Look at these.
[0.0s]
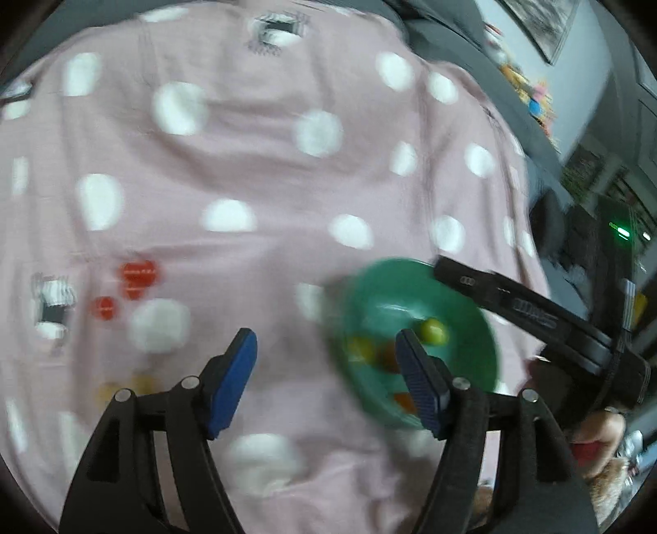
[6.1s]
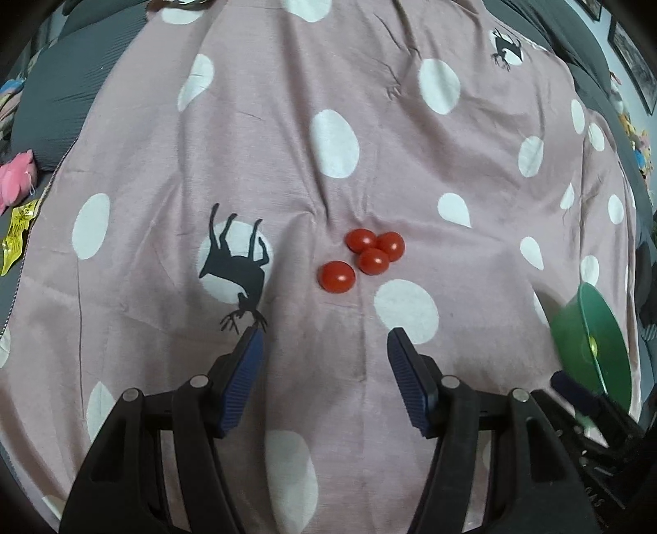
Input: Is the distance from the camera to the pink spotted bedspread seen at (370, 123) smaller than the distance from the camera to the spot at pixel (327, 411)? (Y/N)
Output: N
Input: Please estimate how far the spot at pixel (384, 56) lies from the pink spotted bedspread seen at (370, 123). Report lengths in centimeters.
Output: 9.0
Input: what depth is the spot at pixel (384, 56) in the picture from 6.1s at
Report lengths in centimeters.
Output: 20.6
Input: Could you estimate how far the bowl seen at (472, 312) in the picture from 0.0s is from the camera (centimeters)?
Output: 29.0
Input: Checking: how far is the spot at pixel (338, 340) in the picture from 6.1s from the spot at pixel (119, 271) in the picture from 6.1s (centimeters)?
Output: 19.5
